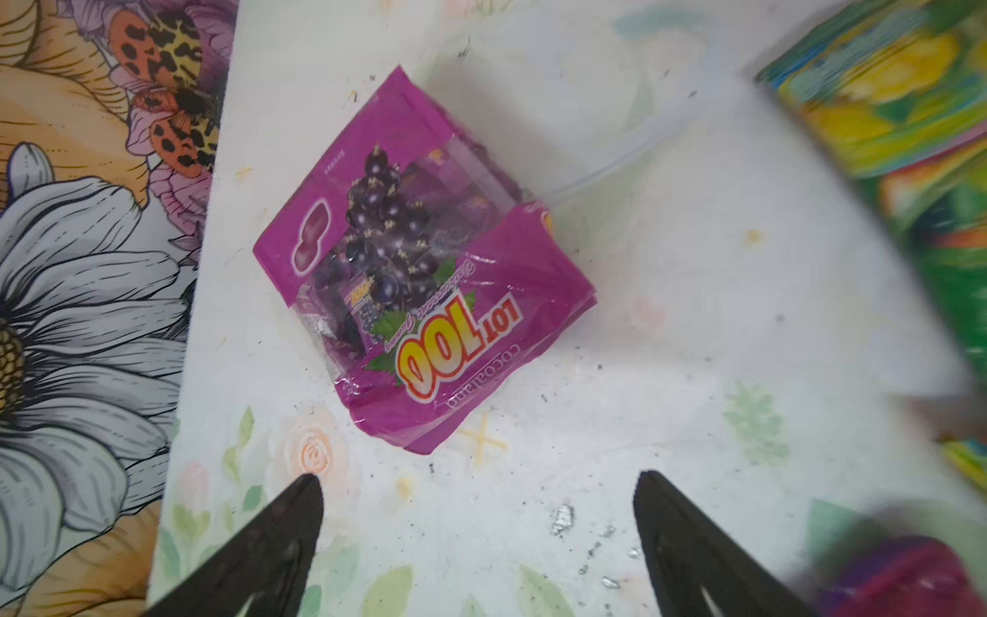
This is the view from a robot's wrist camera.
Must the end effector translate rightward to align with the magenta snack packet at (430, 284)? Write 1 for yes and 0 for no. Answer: 0
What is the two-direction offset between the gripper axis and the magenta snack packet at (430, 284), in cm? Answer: 2.2 cm to the left, then 2.1 cm up
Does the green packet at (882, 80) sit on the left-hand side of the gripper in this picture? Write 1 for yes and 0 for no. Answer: 0
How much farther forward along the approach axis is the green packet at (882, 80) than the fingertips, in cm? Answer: approximately 9.7 cm
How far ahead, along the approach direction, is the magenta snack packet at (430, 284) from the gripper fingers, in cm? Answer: approximately 8.6 cm
